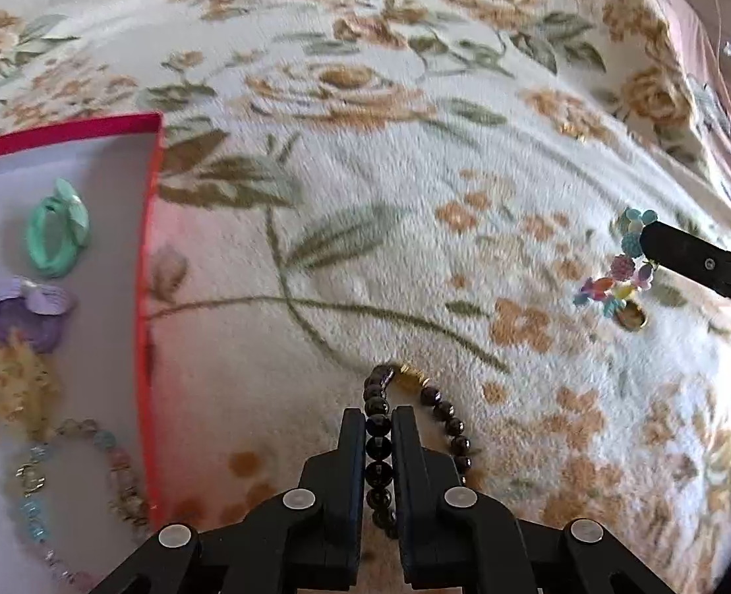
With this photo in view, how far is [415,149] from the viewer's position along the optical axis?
285mm

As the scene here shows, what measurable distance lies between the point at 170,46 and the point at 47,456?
1.246 ft

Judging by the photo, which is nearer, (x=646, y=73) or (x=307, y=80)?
(x=307, y=80)

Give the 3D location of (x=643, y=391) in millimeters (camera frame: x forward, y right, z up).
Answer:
(199, 165, -54)

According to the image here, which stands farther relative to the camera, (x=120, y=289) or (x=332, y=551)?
(x=120, y=289)

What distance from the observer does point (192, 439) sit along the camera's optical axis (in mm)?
149

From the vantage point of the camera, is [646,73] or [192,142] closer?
[192,142]

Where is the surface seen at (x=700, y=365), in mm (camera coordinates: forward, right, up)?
(219, 240, -46)

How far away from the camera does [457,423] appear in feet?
0.548

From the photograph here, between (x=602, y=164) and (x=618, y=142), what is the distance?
11.2cm

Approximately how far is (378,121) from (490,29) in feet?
1.344

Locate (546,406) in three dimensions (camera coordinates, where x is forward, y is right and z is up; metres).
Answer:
(0.184, 0.089, -0.053)

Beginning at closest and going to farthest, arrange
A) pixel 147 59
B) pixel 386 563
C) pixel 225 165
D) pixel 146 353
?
pixel 386 563 → pixel 146 353 → pixel 225 165 → pixel 147 59

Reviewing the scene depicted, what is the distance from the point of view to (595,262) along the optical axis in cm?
25.8

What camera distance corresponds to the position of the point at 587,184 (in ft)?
1.038

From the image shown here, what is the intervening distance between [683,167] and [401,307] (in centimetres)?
54.7

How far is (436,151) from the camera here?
289mm

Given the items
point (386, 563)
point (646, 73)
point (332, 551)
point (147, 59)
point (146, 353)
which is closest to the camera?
point (332, 551)

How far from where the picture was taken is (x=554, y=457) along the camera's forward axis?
16.7 centimetres

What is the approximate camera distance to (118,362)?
156mm

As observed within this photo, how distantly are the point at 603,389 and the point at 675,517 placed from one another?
0.292ft

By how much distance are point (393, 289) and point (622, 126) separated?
0.505 m

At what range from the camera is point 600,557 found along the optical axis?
0.175 feet
